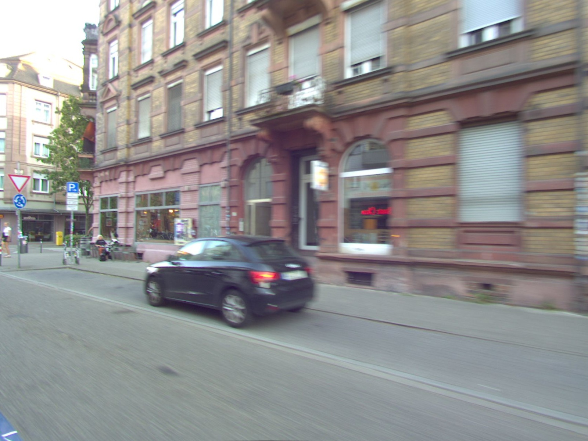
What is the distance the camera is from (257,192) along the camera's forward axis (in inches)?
515

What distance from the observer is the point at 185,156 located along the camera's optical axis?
556 inches

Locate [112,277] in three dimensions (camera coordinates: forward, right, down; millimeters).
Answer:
(11640, -5948, 1814)

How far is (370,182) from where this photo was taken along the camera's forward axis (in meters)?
10.3

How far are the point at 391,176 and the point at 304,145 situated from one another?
257 centimetres

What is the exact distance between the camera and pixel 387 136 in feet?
29.9

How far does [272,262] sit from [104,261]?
1344cm

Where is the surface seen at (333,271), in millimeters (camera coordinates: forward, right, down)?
(9716, 1013, 1306)

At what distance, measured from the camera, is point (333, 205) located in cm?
1002

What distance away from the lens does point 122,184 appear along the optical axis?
55.1ft

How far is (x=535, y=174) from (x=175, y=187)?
39.0 ft

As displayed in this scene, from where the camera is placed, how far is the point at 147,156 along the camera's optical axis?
51.9 ft

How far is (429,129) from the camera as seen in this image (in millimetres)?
8679

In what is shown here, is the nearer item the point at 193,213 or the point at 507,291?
the point at 507,291

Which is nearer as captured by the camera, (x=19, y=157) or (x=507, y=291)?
(x=507, y=291)

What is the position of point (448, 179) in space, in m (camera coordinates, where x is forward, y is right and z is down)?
(8.41, 3.43, -0.88)

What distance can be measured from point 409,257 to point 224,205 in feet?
21.6

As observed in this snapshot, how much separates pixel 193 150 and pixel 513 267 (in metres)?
10.8

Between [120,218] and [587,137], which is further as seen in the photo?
[120,218]

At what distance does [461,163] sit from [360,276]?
3488mm

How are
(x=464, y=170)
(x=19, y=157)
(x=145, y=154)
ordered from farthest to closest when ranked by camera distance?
(x=19, y=157), (x=145, y=154), (x=464, y=170)

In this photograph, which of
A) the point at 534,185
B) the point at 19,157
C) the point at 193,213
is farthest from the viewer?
the point at 19,157

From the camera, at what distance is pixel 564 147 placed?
23.6ft
